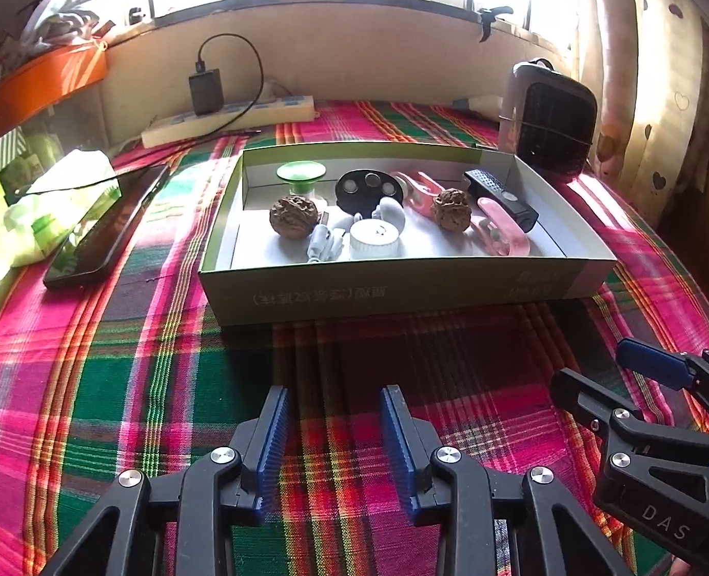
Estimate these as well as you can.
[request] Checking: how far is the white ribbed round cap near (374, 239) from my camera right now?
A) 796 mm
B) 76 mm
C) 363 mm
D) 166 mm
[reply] D
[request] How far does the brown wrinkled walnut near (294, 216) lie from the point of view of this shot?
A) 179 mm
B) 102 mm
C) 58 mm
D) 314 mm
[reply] A
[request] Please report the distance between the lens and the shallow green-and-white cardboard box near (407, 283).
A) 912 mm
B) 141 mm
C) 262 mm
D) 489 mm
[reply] B
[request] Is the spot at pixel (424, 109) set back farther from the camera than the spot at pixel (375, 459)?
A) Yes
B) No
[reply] A
